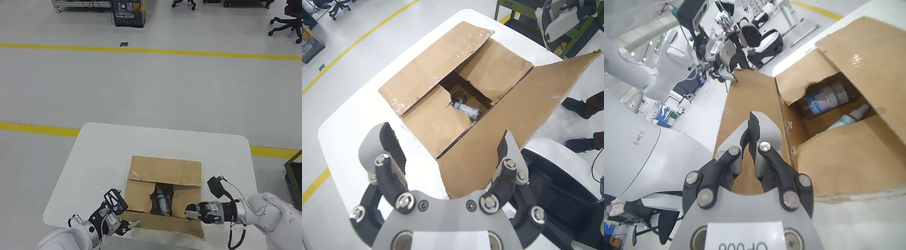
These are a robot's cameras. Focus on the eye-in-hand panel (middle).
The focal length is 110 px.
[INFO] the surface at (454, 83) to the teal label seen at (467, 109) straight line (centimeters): 14.3
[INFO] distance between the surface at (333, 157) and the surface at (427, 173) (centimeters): 41.5
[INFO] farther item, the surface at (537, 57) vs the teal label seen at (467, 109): surface at (537, 57)
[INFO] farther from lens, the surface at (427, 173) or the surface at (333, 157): surface at (333, 157)
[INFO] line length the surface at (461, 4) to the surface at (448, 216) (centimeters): 240.0
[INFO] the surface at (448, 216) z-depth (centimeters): 5.4
